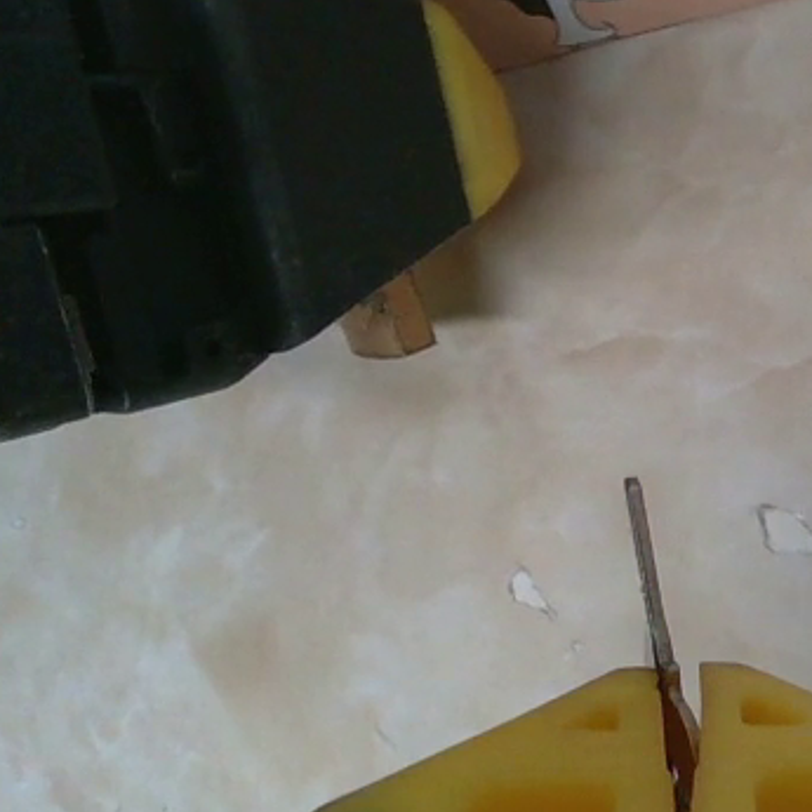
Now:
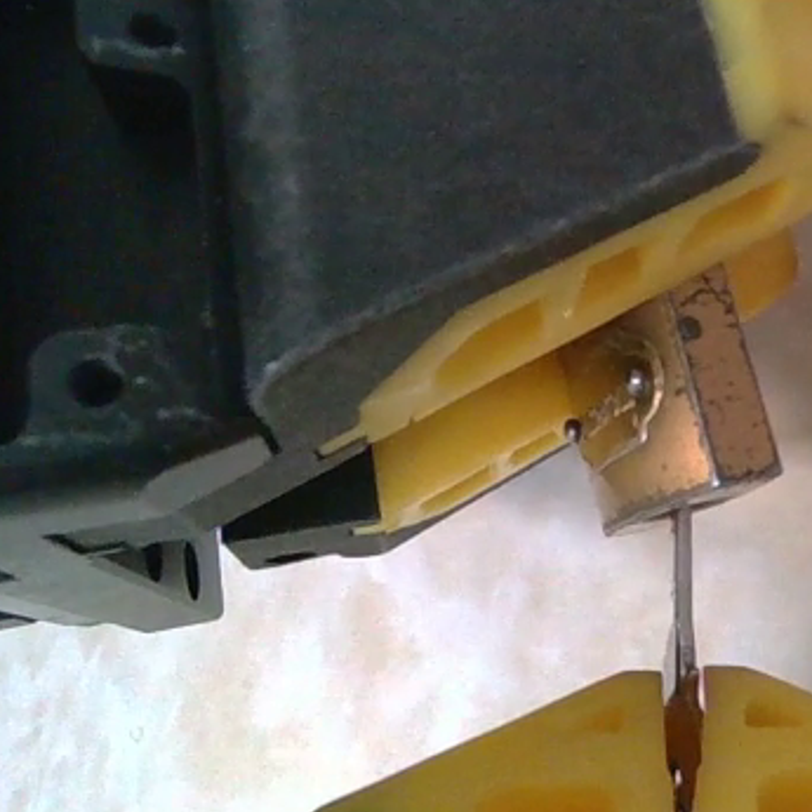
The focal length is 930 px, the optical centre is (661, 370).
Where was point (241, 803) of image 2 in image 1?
[141, 533]
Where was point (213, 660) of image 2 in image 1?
[85, 445]
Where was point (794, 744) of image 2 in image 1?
on the gripper
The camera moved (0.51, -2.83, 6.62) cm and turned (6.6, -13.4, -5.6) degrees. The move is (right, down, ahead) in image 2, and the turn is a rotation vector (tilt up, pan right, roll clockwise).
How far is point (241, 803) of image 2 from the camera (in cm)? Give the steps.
In image 1: (141, 533)
Lens distortion: small
Corrected for the turn = (141, 533) rotated by (-6.6, 13.4, 5.6) degrees = (372, 587)
Parallax in y = 587 - 803 = -216 px
Pixels from centre = 587 - 370 = 217 px
Depth = (focal length * move down - pixels from centre * move ahead) / parallax = (930 * (-2.83) - 217 * 6.62) / (-216) = (-2631.9 - 1436.54) / (-216) = -4068.44 / (-216) = 18.8 cm
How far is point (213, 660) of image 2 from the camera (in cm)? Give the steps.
In image 1: (85, 445)
Lens distortion: small
Corrected for the turn = (85, 445) rotated by (-6.6, 13.4, 5.6) degrees = (338, 499)
Parallax in y = 499 - 660 = -161 px
Pixels from centre = 499 - 370 = 129 px
Depth = (focal length * move down - pixels from centre * move ahead) / parallax = (930 * (-2.83) - 129 * 6.62) / (-161) = (-2631.9 - 853.98) / (-161) = -3485.88 / (-161) = 21.7 cm
